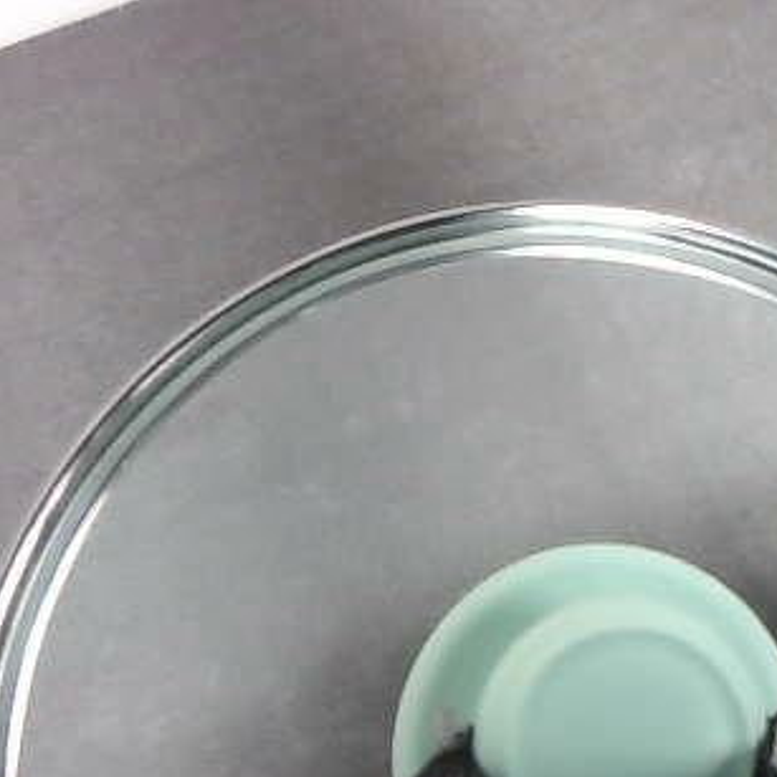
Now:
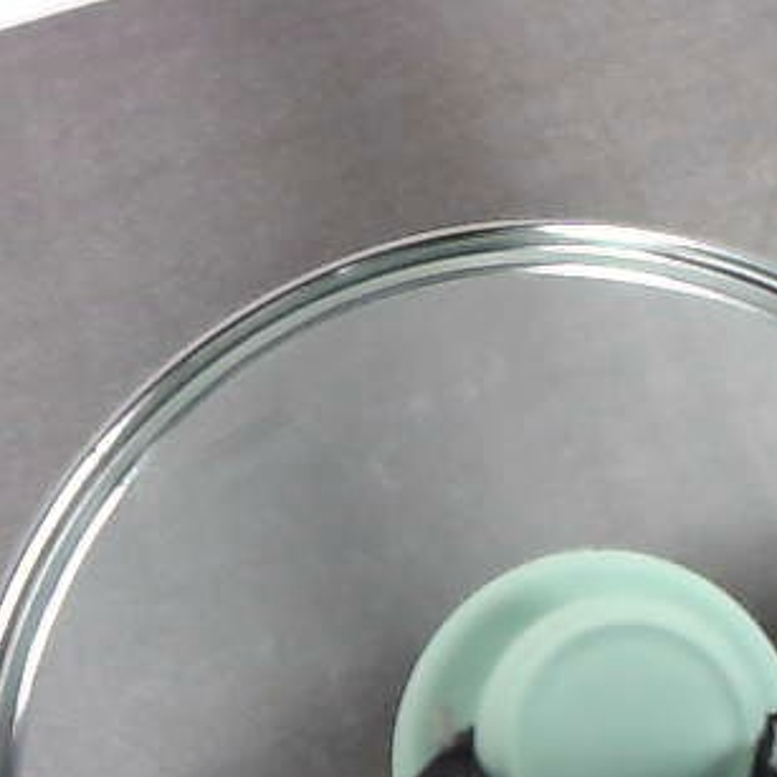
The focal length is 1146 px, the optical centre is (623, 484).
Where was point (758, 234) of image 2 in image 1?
hidden
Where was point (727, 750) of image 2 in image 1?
moved
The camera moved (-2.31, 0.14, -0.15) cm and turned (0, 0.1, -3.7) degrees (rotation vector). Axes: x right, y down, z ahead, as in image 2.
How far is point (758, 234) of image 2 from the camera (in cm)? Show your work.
Same point in image 1: hidden, so can't triangulate
Estimated depth ≈ 46.4 cm
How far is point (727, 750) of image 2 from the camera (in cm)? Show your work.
Same point in image 1: it moved, so can't triangulate
Estimated depth ≈ 11.1 cm
